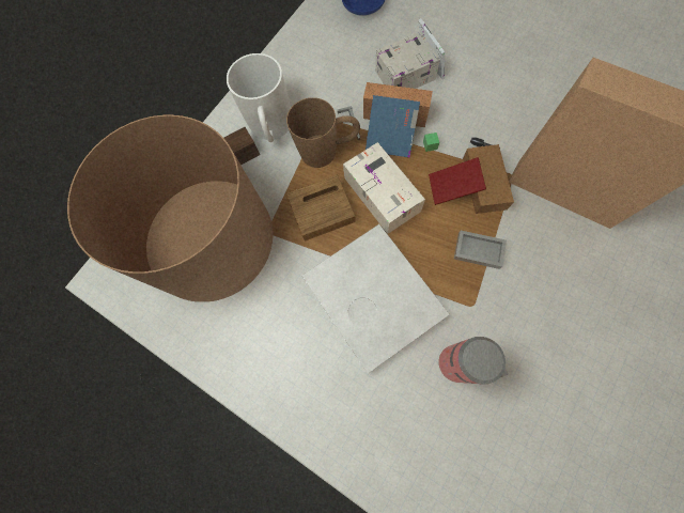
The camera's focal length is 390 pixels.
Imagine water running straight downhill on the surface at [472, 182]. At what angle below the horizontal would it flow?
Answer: 26°
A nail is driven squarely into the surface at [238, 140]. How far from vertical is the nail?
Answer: 0°
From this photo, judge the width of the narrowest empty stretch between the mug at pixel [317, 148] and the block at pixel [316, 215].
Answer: 0.03 m
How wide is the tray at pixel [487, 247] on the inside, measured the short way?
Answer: 0.03 m
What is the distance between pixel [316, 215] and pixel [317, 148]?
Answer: 0.11 m
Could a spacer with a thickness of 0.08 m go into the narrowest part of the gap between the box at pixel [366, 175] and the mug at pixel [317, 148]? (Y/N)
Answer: N
